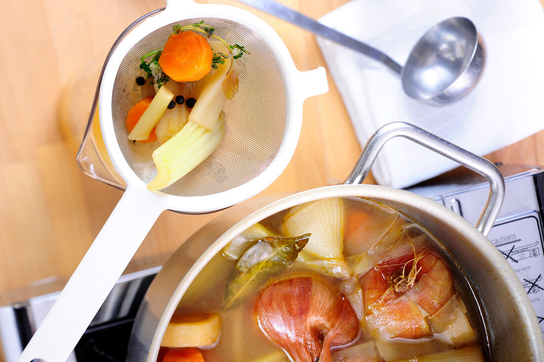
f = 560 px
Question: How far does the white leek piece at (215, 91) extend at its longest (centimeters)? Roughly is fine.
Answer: 6cm

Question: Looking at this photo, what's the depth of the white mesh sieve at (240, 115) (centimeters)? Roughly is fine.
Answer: 45cm

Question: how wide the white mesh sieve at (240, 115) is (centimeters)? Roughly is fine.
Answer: 13cm

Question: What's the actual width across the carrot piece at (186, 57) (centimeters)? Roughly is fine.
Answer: 4cm

